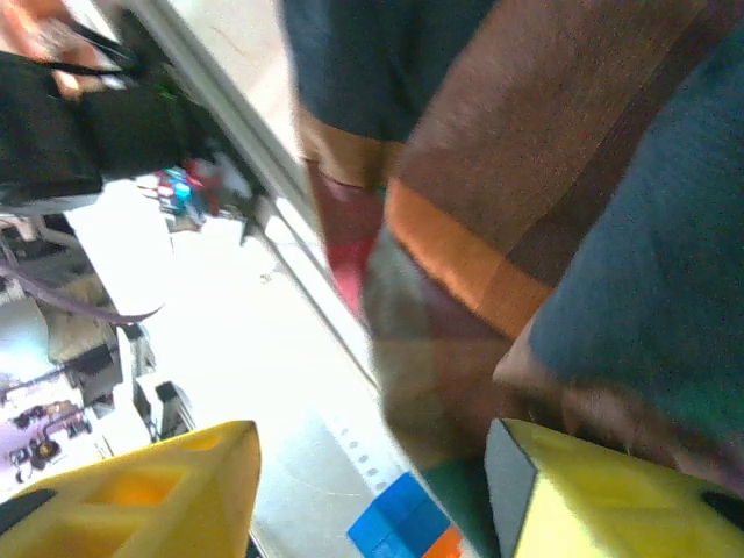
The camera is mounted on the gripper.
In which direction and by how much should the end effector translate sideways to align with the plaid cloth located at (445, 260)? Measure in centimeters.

2.3 centimeters to the right or so.

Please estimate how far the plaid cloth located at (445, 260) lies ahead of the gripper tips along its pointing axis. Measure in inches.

Roughly 2.6 inches.

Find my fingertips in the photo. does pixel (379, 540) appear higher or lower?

In the photo, pixel (379, 540) appears lower than the fingertips.

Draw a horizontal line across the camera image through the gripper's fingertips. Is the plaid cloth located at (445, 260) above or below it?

In the camera image, the plaid cloth located at (445, 260) is above the gripper's fingertips.

